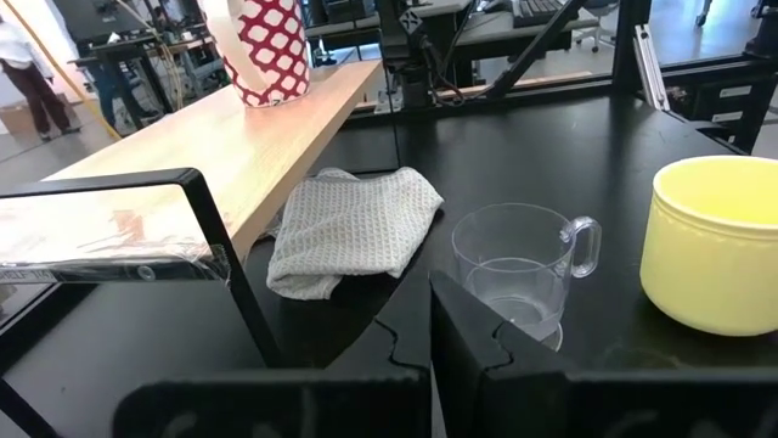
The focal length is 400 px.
**Question:** Seen from the camera, does reaching the handle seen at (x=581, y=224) from its left put the hand between the patterned mug seen at (x=255, y=26) and the handle?
A) yes
B) no
**Answer:** A) yes

**Question:** Could the gripper sweep through the whole left half of the photo and hit the handle?
A) yes
B) no
**Answer:** B) no

**Question:** If the patterned mug seen at (x=255, y=26) tows the yellow mug seen at (x=709, y=267) behind it, which way is the pair heading in the image, left or right?
A) left
B) right
**Answer:** A) left

**Question:** Would panning the wrist camera slightly right bring the yellow mug seen at (x=709, y=267) nearer the image centre?
A) yes
B) no
**Answer:** A) yes

